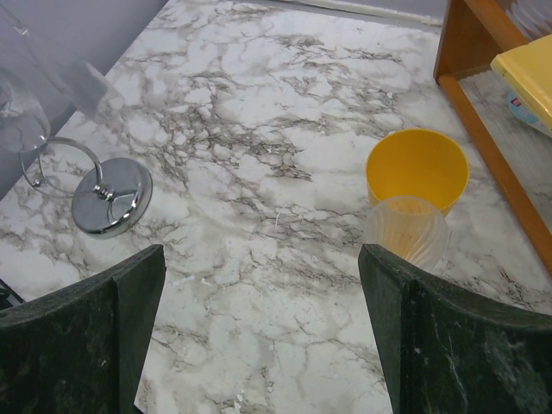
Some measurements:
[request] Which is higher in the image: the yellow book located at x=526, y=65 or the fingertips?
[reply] the yellow book located at x=526, y=65
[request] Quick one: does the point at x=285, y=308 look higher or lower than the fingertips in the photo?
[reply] lower
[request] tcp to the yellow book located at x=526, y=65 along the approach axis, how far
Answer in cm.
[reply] 19.3 centimeters
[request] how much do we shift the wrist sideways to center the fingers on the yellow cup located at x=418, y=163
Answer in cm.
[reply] right 14.1 centimeters
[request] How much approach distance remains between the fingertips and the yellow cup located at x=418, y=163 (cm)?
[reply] 15.0 centimeters
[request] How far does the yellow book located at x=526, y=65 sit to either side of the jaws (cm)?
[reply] right 22.3 centimeters
